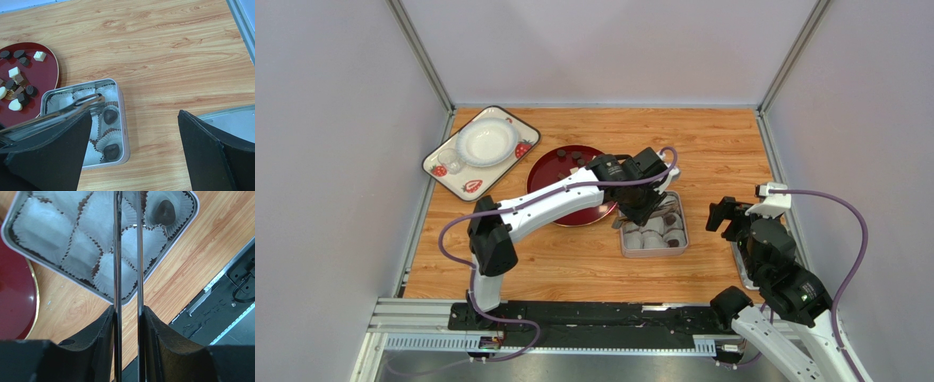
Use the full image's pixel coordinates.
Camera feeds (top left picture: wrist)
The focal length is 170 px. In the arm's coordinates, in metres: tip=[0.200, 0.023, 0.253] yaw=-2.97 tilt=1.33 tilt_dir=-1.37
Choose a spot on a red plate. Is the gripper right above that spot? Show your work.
Red plate: at (43, 75)
Where the gripper would land: (151, 151)
Error right in the image ≈ -0.303 m
Error up in the image ≈ 0.213 m
Image right, in the arm's axes = (cos(yaw), sin(yaw)) = (cos(-2.97), sin(-2.97)) = (-0.985, -0.171)
Image up, in the arm's axes = (-sin(yaw), cos(yaw)) = (0.171, -0.985)
Move = error right × image right + error up × image up = -0.303 × (-0.985, -0.171) + 0.213 × (0.171, -0.985) = (0.335, -0.158) m
Goal = tip + move = (0.200, 0.023) + (0.335, -0.158) = (0.535, -0.135) m
Length of the move = √(0.335² + (-0.158)²) = 0.370 m
Lined up (within 0.02 m)? 0.370 ≥ 0.02, so no
